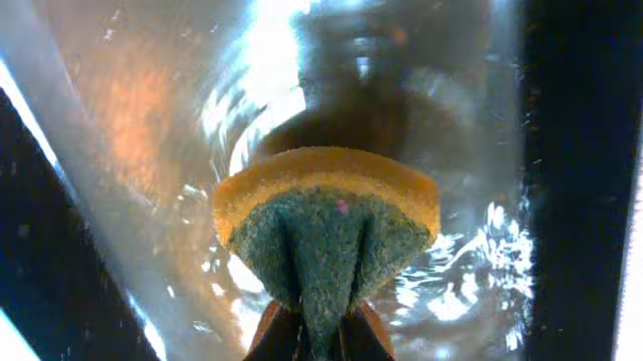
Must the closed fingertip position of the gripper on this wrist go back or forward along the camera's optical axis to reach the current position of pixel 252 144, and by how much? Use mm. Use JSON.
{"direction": "forward", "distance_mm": 23}

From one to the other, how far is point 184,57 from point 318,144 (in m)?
0.054

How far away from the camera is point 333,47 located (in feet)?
0.343

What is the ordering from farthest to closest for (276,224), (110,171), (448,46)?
(110,171), (448,46), (276,224)

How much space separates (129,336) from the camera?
0.489ft

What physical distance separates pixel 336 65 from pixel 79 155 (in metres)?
0.102

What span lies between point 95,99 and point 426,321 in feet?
0.525

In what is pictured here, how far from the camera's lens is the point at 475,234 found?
12.7 centimetres

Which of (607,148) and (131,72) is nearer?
(607,148)

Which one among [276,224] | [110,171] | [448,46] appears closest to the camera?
[276,224]

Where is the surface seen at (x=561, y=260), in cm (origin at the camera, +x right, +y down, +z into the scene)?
(8.3, 2.8, 11.1)

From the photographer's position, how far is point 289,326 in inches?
2.62

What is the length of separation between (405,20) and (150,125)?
94 mm

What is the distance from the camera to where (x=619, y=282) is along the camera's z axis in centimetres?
9.2

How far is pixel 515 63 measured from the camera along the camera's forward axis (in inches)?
4.00

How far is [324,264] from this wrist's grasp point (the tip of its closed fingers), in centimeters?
2.4

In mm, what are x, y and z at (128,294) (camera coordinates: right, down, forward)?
(-86, 52, 147)

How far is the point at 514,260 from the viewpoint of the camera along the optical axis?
5.04 inches

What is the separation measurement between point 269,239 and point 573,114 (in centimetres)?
9.2

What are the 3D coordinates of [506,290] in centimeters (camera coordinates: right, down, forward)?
(7.9, 4.6, 13.5)

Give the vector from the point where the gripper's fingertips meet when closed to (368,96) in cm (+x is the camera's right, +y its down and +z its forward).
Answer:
(1.7, -6.3, 1.5)

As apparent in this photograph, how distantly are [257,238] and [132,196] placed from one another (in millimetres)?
75

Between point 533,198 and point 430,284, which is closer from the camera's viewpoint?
point 533,198

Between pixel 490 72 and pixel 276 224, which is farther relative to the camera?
pixel 490 72

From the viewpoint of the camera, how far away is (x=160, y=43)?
0.107 m

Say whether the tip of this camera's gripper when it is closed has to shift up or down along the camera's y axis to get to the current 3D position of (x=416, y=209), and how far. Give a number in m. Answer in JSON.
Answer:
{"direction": "up", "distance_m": 0.027}

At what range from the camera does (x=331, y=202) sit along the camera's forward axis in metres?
0.079
